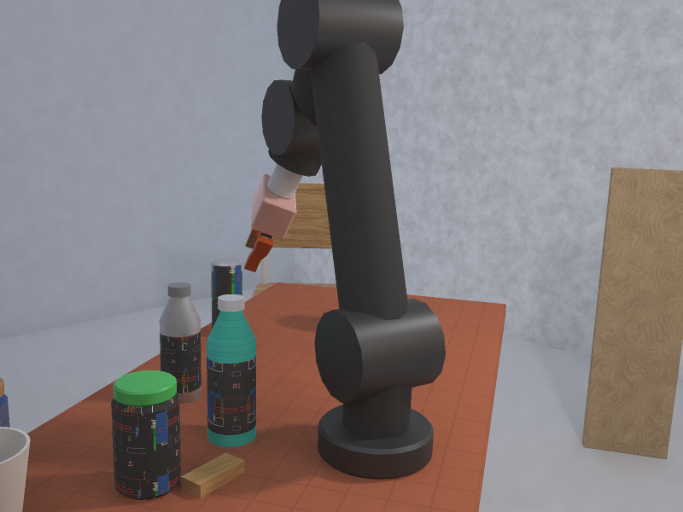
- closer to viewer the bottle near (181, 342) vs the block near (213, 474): The block.
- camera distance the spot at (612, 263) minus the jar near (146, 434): 152.1 centimetres.
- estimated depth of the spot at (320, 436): 74.5 centimetres.
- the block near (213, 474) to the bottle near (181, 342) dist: 23.0 centimetres.
